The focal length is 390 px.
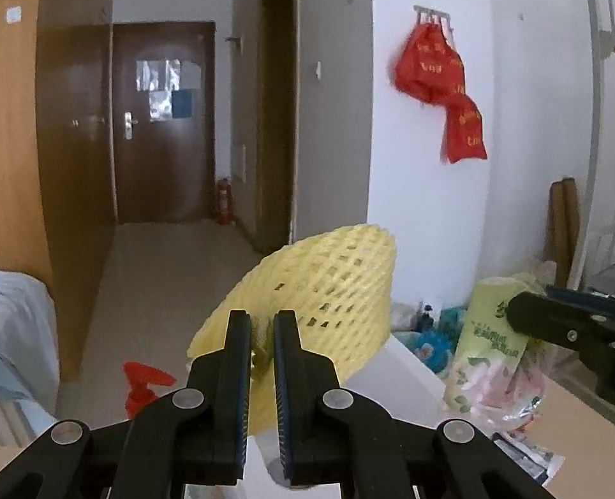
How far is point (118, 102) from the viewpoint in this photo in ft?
10.503

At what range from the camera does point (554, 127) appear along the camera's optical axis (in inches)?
74.71

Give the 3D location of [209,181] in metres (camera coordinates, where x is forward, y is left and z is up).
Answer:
(3.794, 0.972, 0.678)

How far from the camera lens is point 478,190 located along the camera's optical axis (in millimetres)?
1765

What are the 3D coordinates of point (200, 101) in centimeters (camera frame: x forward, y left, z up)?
(350.3, 102.1, 143.6)

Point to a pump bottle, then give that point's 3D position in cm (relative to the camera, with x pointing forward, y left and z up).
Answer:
[143,389], at (23.5, 10.7, -9.6)

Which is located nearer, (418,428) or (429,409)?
(418,428)

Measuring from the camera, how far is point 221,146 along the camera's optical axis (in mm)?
3717

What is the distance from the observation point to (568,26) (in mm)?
1741

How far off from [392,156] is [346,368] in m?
1.463

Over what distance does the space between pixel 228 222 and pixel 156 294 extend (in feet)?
5.113

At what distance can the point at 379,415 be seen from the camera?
0.078 metres

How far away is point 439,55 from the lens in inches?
52.93

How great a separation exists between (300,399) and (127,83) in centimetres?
385.9

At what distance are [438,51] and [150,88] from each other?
2891mm

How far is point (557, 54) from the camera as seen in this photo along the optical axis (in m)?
1.755

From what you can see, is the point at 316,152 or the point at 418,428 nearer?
the point at 418,428

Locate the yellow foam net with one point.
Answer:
(321, 287)
